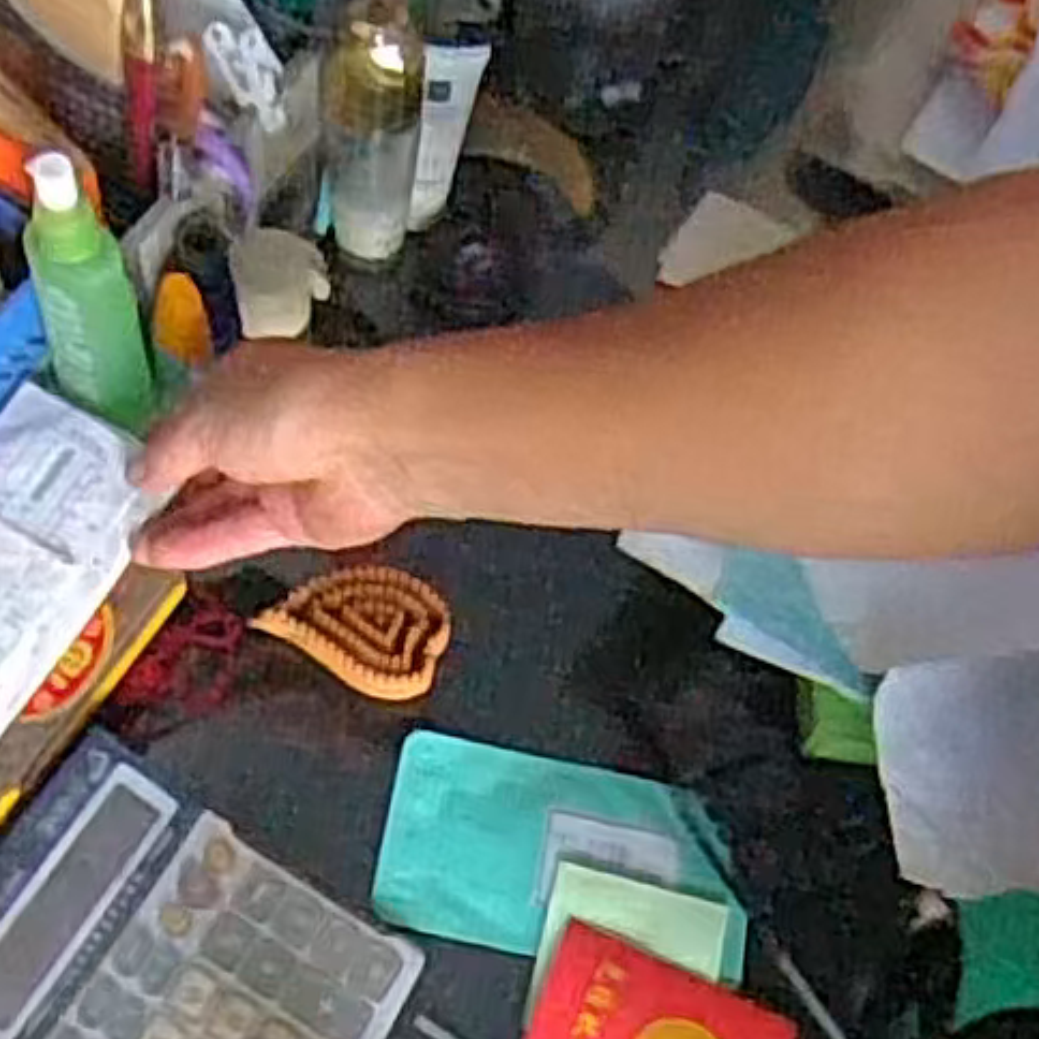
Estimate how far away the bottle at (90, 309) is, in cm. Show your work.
Edges: (50, 150), (118, 428)
Real size ≈ 11.6 cm
Size in pixels = √((118 − 50)² + (428 − 150)²) = 286 px
Focal length ≈ 1390 px
Distance = focal length × real size / size in pixels = 1390 × 11.6 / 286 = 56.4 cm
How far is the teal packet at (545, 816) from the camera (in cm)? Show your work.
Edges: (379, 839), (744, 920)
Real size ≈ 16.8 cm
Size in pixels = √((744 − 379)² + (920 − 839)²) = 374 px
Distance = focal length × real size / size in pixels = 1390 × 16.8 / 374 = 62.4 cm
